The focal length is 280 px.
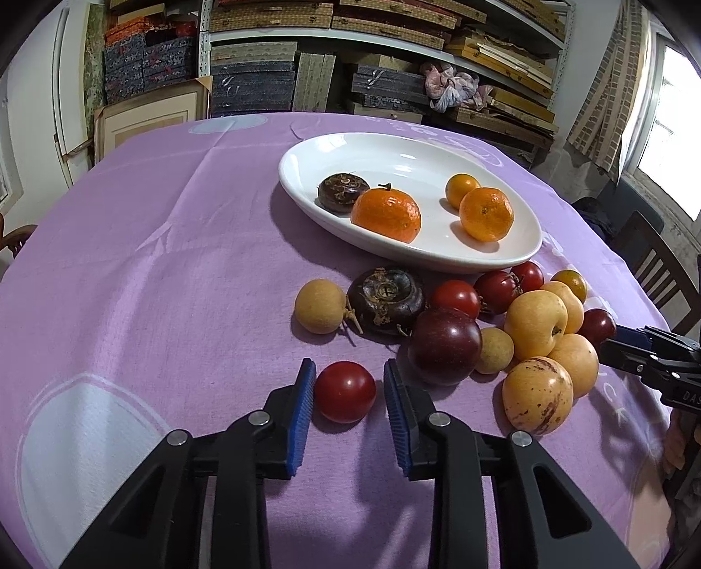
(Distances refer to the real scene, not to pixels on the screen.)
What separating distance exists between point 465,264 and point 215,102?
1367mm

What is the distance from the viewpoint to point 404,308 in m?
0.145

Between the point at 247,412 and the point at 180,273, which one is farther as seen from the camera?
the point at 180,273

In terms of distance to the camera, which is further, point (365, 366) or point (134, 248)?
point (134, 248)

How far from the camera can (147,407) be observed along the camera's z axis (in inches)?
4.02

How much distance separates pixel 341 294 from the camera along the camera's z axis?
144 millimetres

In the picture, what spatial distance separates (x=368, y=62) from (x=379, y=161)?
3.752ft

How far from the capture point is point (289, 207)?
0.773 ft

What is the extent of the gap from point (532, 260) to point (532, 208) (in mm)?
173

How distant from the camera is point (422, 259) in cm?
15.9

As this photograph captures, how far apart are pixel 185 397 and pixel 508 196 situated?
0.348 metres

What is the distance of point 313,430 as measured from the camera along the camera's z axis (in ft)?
0.371

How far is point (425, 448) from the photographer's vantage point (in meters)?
0.068

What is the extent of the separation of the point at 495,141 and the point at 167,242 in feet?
5.221

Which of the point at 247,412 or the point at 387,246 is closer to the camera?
the point at 247,412

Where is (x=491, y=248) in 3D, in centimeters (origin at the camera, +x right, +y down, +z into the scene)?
(12.4, -3.3, 22.1)

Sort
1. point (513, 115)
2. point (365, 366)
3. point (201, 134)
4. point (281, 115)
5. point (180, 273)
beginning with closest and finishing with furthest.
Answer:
point (365, 366), point (180, 273), point (201, 134), point (281, 115), point (513, 115)

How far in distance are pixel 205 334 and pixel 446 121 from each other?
4.769ft

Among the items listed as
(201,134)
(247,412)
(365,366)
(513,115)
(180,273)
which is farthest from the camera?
(513,115)

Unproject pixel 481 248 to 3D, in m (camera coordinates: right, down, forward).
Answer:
(0.113, -0.032, 0.219)

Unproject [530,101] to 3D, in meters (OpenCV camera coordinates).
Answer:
(1.047, -1.091, 1.094)

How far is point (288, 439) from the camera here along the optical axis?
0.233 feet

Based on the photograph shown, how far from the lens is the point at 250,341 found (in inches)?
5.53
